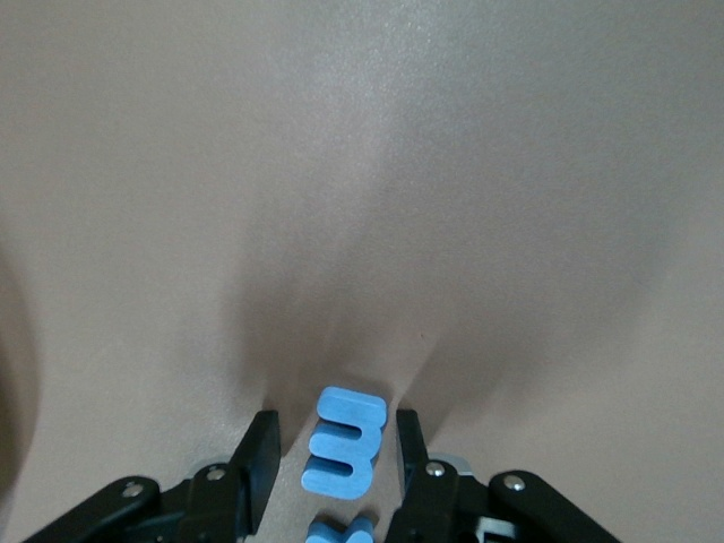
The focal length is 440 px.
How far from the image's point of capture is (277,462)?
15.6cm

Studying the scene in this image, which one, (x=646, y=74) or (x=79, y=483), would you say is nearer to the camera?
(x=646, y=74)

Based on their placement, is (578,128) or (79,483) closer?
(578,128)

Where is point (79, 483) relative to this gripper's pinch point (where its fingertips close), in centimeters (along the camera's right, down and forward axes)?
(-9.7, 2.0, 0.0)

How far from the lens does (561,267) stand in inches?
5.87

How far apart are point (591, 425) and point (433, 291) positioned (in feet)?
0.246

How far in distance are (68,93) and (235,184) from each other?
6.5cm

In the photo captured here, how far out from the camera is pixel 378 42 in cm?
14.3

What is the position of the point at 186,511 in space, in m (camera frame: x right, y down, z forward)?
(-0.039, 0.052, 0.095)

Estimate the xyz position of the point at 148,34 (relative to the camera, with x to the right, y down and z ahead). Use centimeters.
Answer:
(-7.2, -8.0, 14.5)

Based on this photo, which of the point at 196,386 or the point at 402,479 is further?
the point at 196,386

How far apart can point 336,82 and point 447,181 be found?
49mm

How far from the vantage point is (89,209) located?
15.2 cm

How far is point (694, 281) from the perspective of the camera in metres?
0.148

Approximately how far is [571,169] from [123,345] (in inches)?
6.62

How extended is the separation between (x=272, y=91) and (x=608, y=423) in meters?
0.165

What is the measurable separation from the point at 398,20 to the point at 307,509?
0.175 meters

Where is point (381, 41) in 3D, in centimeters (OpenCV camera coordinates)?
(0.6, -7.6, 14.3)

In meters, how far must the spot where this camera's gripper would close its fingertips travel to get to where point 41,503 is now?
0.116

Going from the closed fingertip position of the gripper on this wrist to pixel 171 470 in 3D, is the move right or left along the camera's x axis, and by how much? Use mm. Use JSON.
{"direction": "left", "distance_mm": 61}

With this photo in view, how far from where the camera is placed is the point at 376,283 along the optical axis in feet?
0.499

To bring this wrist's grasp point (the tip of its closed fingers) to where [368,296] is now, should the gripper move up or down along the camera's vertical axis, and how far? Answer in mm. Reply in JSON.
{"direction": "up", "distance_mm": 52}

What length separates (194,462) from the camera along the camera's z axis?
6.37 inches

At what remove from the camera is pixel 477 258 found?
0.491 ft

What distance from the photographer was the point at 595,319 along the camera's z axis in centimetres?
15.1
